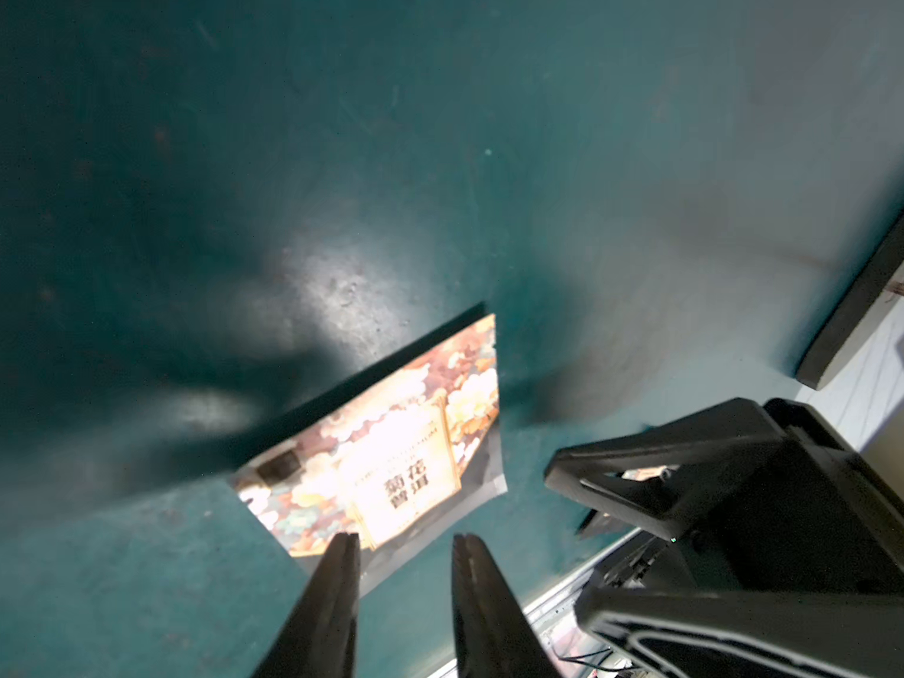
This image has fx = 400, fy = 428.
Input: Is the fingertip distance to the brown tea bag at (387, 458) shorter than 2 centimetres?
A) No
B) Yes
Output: A
